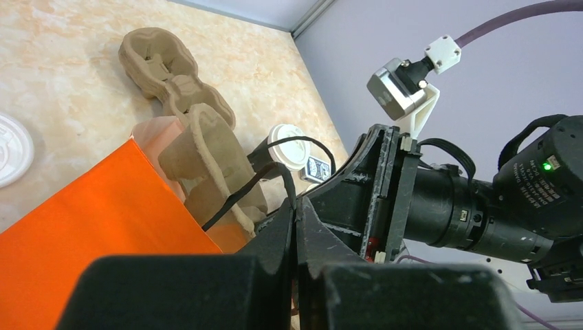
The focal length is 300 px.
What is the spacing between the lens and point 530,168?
0.170 metres

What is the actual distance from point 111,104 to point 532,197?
534 mm

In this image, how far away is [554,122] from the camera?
0.590ft

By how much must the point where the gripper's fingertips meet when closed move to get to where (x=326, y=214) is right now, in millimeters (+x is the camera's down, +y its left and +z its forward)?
(16, -21, 63)

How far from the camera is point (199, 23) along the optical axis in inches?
26.81

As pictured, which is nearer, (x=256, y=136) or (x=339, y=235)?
(x=339, y=235)

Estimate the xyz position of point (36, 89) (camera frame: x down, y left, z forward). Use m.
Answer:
(-0.103, 0.358, 0.403)

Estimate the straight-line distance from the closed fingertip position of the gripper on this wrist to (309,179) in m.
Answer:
0.540

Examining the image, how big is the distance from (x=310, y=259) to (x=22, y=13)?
592mm

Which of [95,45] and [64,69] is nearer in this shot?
[64,69]

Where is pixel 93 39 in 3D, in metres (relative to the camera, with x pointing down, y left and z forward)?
(-0.209, 0.338, 0.488)

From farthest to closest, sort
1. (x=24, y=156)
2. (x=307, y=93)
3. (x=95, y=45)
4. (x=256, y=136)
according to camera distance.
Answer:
(x=307, y=93) → (x=256, y=136) → (x=95, y=45) → (x=24, y=156)

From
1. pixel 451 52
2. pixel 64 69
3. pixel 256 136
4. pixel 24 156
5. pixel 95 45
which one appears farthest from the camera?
pixel 256 136

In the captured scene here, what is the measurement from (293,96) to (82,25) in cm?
48.3

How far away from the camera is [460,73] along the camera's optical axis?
2.378ft

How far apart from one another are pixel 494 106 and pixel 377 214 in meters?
0.660

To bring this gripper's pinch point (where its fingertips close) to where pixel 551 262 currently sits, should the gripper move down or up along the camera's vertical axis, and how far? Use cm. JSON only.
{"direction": "down", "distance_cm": 5.7}

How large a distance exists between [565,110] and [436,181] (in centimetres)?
62.1

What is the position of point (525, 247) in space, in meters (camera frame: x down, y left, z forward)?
(0.058, -0.163, 0.208)

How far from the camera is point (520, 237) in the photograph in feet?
0.677

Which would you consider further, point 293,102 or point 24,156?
point 293,102

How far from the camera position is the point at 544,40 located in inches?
24.27

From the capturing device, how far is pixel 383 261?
0.109 feet

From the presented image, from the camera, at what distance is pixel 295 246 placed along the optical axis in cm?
9.1

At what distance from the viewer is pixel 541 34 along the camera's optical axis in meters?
0.618

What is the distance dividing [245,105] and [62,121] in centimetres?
34.7

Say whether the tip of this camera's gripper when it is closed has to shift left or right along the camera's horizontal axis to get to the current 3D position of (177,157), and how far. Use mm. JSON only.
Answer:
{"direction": "left", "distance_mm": 85}
